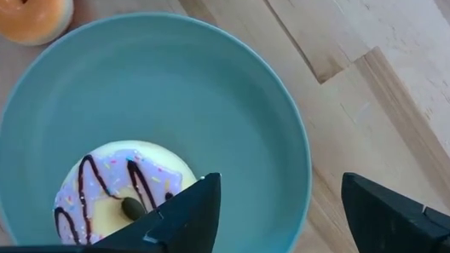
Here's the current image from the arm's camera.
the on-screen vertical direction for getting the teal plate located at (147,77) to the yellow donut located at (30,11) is up
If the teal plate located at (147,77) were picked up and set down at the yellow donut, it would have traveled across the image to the left.
